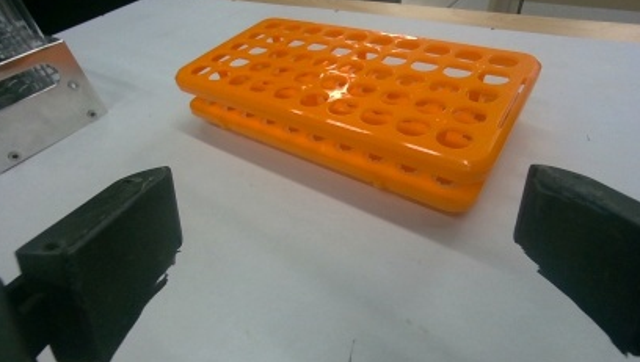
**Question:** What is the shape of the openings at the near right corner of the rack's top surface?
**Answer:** The openings there are round.

**Question:** How far into the scene is the point near (33, 97), counting from the camera, in inches? Tell me briefly.
**Answer:** Looks like 11.3 inches.

**Question:** If you stretched a string from the spot at (425, 82) straight to the point near (33, 97), how long would it be, in inches? Tell me briefly.
**Answer:** Best guess: 12.5 inches.

**Question:** Please tell me the depth of the orange rack near (360, 86) as seen from the camera. Answer in inches. Answer in a sentence.
**Answer:** I'd estimate 8.8 inches.

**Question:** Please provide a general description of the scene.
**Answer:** A glossy orange rack with many openings rests on a white surface, between the two dark jaws of a gripper visible at the sides of the view. Part of a metallic object with screws or small holes appears at the left edge. A strip of light brown, wood-like material runs along the background.

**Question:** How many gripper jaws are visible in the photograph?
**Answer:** Two jaws.

